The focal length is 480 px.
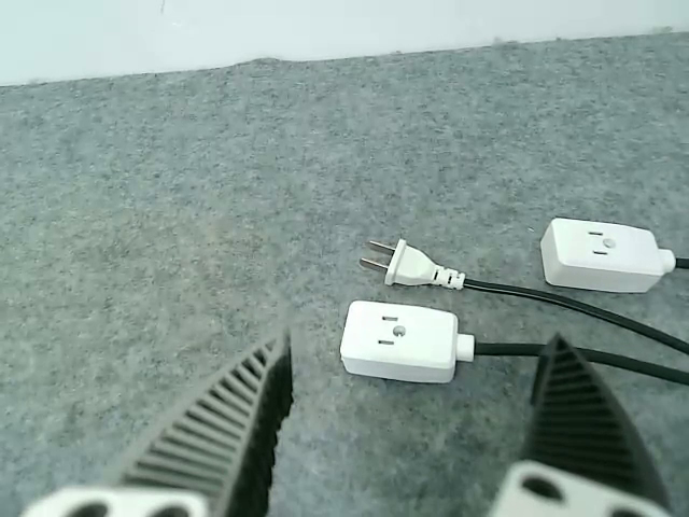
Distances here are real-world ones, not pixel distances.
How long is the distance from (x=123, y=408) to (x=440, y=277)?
0.543 feet

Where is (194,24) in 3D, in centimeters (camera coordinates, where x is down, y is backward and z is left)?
(-18.4, -38.2, 11.6)

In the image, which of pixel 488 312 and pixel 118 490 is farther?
pixel 488 312

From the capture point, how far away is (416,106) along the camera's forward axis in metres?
0.350

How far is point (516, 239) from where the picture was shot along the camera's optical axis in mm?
270

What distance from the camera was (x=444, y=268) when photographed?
0.829 ft

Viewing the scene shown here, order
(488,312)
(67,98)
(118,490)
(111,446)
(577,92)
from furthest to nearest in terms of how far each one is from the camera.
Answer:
(67,98)
(577,92)
(488,312)
(111,446)
(118,490)

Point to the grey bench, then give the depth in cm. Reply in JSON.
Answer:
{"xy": [162, 217], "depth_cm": 30.1}

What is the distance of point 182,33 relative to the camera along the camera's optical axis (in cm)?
38.9

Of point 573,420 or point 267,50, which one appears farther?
point 267,50

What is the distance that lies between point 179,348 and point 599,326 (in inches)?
8.08

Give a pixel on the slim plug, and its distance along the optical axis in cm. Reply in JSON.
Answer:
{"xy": [404, 264], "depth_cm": 25.1}

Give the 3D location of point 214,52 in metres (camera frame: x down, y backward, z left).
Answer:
(-0.169, -0.398, 0.104)

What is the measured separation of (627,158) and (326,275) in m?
0.201

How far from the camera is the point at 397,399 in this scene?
0.721ft

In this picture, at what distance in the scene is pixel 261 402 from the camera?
0.318 ft

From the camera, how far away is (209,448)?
0.086 metres

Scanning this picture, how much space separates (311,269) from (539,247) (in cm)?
12.5

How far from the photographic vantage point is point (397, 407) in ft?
0.713
